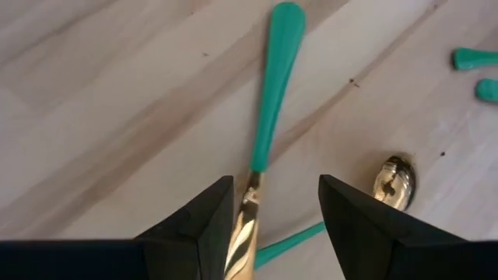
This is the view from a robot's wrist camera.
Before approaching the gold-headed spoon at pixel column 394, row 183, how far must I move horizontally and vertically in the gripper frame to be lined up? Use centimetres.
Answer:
Right 8.9 cm and down 3.2 cm
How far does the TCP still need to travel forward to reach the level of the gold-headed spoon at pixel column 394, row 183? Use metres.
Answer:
0.056 m
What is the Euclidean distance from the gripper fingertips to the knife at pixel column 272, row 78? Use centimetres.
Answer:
6.5 cm
